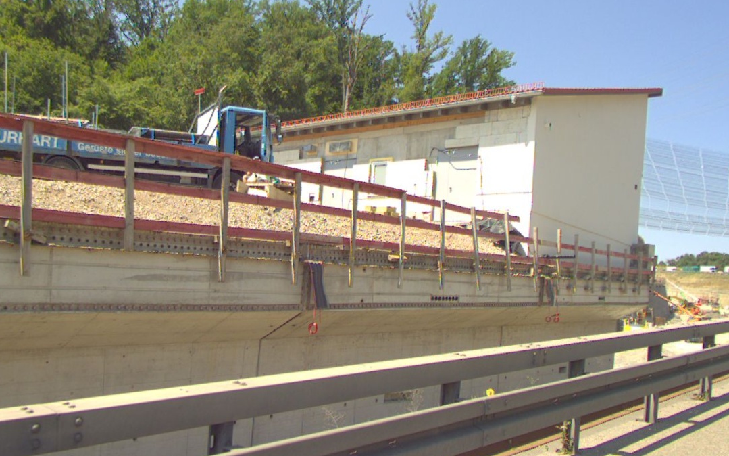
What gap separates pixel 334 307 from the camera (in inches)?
504

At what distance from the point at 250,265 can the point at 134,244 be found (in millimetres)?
2288

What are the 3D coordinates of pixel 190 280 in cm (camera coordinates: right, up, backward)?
(-269, -77, -1015)

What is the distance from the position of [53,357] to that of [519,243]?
14111 millimetres

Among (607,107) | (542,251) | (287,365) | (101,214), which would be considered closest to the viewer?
(101,214)

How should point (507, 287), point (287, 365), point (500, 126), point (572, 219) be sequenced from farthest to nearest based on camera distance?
point (572, 219), point (500, 126), point (507, 287), point (287, 365)

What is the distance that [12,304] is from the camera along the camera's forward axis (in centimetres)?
791

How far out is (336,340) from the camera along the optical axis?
574 inches

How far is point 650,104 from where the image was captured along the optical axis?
2921 cm

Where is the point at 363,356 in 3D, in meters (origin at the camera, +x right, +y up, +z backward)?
(-0.05, -2.81, -15.31)

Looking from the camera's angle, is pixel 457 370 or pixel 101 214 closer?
pixel 101 214

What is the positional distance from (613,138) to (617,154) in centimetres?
69

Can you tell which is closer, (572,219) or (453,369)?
(453,369)

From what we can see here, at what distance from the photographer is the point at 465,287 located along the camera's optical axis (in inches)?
655

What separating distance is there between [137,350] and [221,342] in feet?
5.88

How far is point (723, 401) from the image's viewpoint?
8.83 m

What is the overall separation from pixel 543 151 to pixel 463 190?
2.54m

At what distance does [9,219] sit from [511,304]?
44.7 feet

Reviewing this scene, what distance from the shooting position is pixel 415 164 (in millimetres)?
23330

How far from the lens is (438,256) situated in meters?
15.7

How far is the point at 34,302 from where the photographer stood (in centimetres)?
812

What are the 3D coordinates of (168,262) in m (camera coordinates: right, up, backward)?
(-2.95, -0.50, -9.83)

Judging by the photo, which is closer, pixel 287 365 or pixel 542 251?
pixel 287 365
